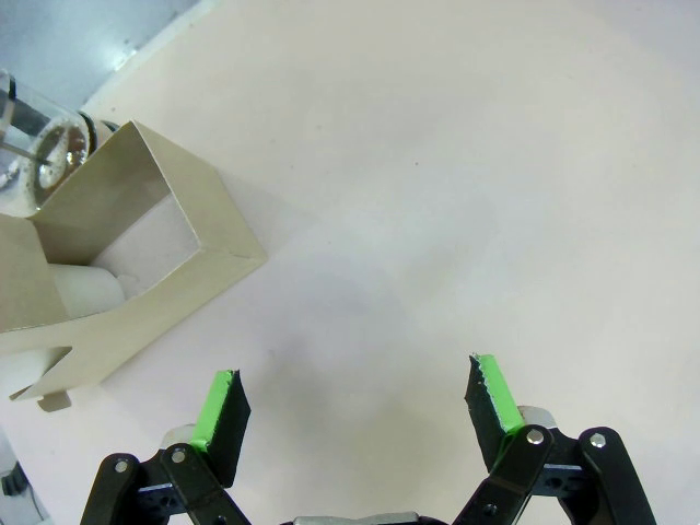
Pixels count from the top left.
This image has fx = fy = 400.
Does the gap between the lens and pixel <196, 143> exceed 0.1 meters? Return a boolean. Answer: true
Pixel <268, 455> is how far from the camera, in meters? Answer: approximately 0.242 meters
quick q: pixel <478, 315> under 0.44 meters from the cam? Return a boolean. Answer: true
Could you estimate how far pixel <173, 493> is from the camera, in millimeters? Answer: approximately 87 millimeters
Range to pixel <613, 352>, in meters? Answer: approximately 0.218 meters
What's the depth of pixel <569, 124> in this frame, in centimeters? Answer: approximately 23.2 centimeters
